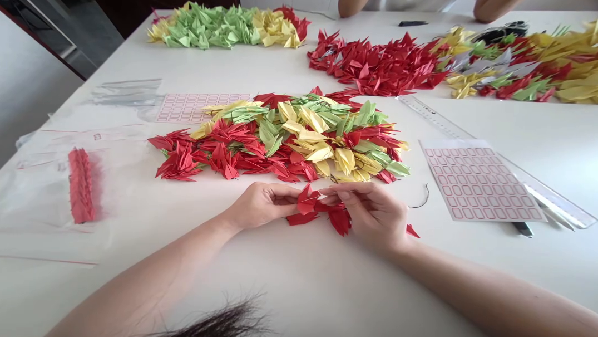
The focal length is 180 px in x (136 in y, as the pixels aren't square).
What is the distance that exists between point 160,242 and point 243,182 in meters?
0.17

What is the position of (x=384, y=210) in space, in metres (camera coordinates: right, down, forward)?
(0.093, 0.062, 0.209)

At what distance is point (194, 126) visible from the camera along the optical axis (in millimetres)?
346

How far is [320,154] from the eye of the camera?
309mm

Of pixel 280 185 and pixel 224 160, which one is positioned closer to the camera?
pixel 280 185

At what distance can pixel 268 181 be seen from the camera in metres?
0.31

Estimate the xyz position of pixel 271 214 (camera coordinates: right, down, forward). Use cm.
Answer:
(-3.4, 7.6, 21.4)

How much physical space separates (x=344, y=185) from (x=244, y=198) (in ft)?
0.42

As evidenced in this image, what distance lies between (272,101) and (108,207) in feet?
1.29

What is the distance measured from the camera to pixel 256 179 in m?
0.30

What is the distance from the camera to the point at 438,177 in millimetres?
354

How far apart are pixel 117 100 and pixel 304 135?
0.45 meters

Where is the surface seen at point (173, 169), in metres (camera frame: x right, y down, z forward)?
(-0.206, 0.001, 0.261)

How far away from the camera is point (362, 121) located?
0.34 m

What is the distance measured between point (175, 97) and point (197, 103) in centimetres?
6.0

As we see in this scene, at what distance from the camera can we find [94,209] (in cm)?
23.1

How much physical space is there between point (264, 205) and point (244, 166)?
0.12m

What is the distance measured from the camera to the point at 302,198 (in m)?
0.24

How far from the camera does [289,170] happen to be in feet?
1.00

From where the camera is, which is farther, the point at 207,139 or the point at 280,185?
the point at 207,139
